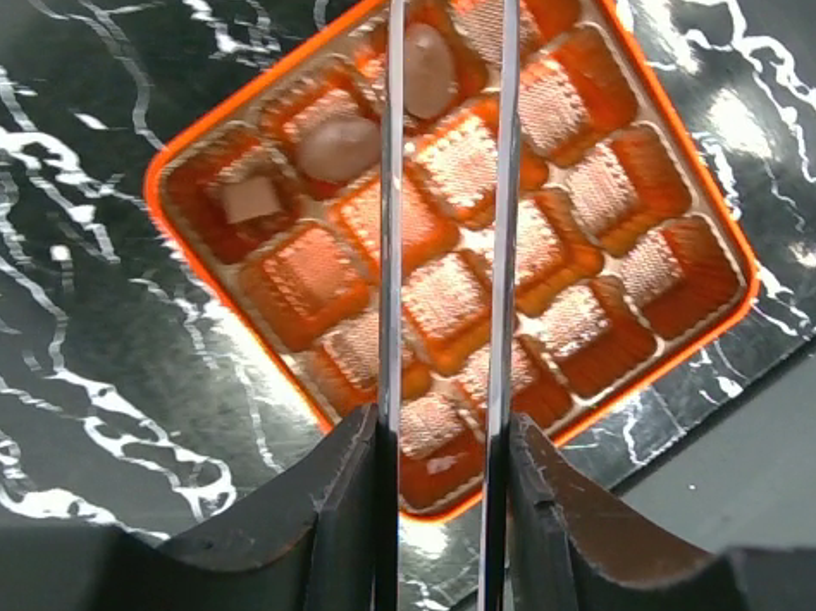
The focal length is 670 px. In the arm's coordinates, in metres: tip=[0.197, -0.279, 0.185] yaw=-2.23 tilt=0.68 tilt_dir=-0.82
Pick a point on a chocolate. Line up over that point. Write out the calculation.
Chocolate: at (341, 145)
Going straight down, the gripper lands at: (404, 312)
Error right in the picture ≈ -0.027 m
Error up in the picture ≈ 0.072 m
Picture right, in the arm's axes = (cos(yaw), sin(yaw)) = (cos(-2.23), sin(-2.23)) = (-0.612, -0.790)
Picture up, in the arm's axes = (-sin(yaw), cos(yaw)) = (0.790, -0.612)
Move = error right × picture right + error up × picture up = -0.027 × (-0.612, -0.790) + 0.072 × (0.790, -0.612) = (0.073, -0.023) m
Target = tip + move = (0.197, -0.279) + (0.073, -0.023) = (0.270, -0.302) m
Distance to move = √(0.073² + (-0.023)²) = 0.077 m
Already lined up (within 0.02 m)? 0.077 ≥ 0.02, so no
